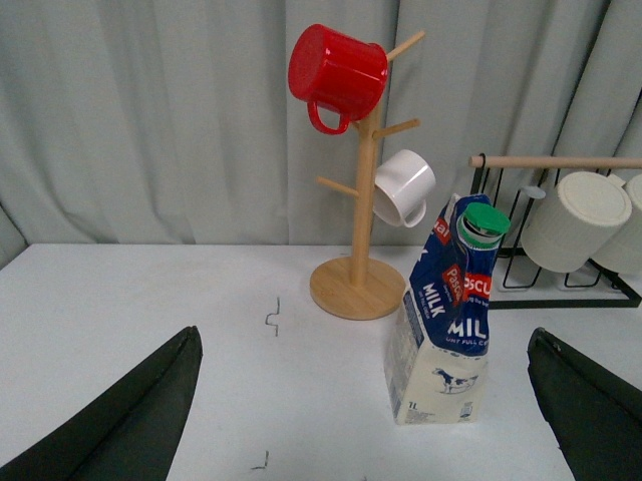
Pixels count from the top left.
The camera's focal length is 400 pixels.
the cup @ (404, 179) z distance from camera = 461 millimeters
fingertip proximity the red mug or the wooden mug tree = the red mug
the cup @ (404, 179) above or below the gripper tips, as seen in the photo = above
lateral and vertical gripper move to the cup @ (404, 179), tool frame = right by 88 millimeters, then down by 94 millimeters
